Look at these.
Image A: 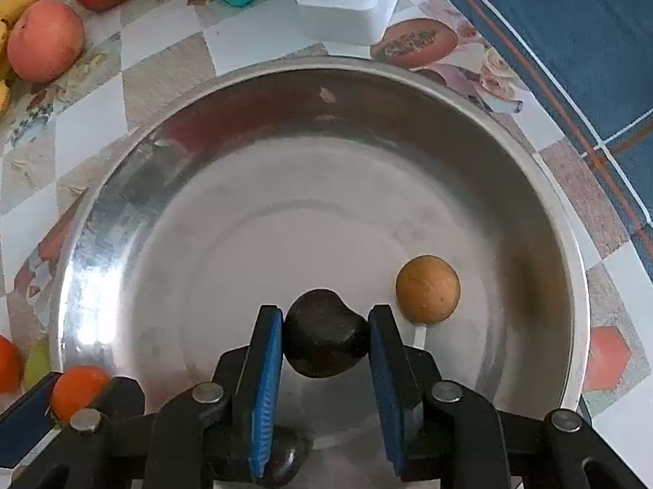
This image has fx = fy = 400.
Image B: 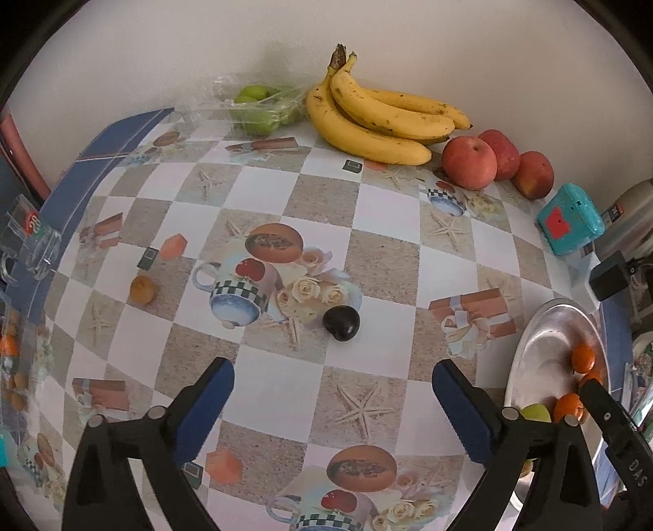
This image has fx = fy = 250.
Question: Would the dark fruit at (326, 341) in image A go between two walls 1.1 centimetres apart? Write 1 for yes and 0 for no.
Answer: 0

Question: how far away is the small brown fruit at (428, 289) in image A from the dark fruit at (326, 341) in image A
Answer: Straight line: 5.4 centimetres.

